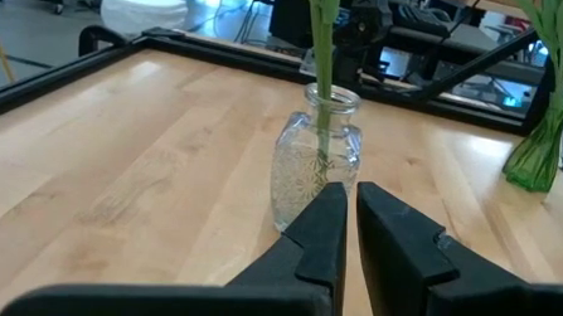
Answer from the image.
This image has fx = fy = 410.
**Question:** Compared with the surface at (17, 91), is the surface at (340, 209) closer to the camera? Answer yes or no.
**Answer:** Yes.

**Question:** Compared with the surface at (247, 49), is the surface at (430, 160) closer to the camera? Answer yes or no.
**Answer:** Yes.

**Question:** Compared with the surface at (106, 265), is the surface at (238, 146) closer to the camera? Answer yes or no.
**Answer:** No.

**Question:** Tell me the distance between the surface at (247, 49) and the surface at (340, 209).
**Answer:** 0.769 m.

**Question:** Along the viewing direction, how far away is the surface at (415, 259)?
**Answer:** 0.065 m.

